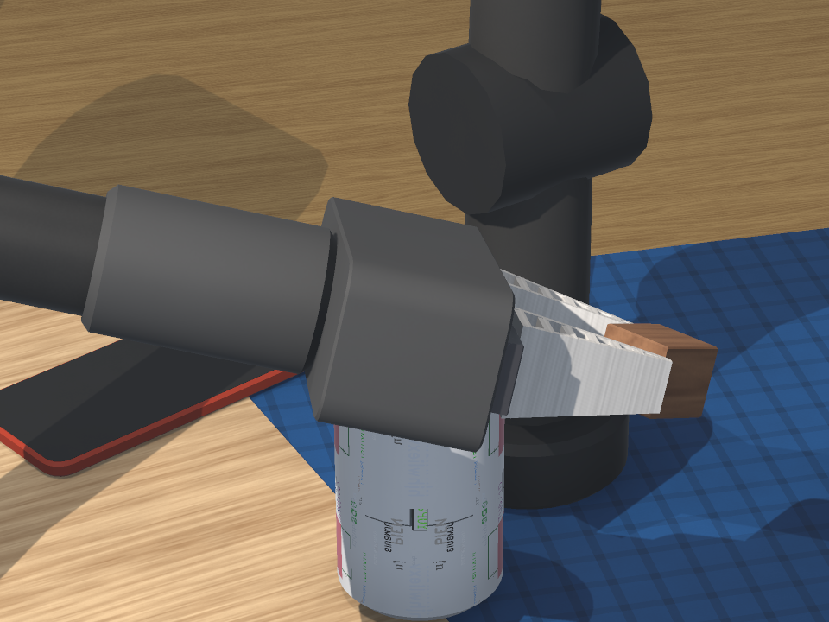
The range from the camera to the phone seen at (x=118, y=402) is 1.4m.
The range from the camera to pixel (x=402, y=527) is 1.3m.
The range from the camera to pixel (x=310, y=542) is 1.4m.
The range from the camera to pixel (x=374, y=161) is 3.4m.
